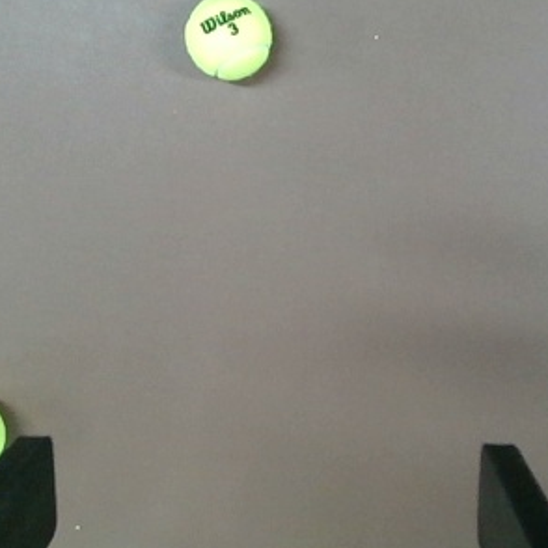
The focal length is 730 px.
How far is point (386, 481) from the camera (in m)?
0.68
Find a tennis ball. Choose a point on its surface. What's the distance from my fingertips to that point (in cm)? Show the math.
Where the fingertips would meet: pixel (268, 484), depth ≈ 16.4 cm
Tennis ball: pixel (226, 34), depth ≈ 56.1 cm
Forward = object depth - fingertip depth = 56.1 - 16.4 = 39.7 cm
Right of the fingertips ≈ -5.7 cm
Down from the fingertips ≈ -20.0 cm
Straight-line distance = √(forward² + right² + down²) = √(39.7² + (-5.7)² + (-20.0)²) = 44.8 cm
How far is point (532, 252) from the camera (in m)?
0.65
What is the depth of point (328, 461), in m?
0.68
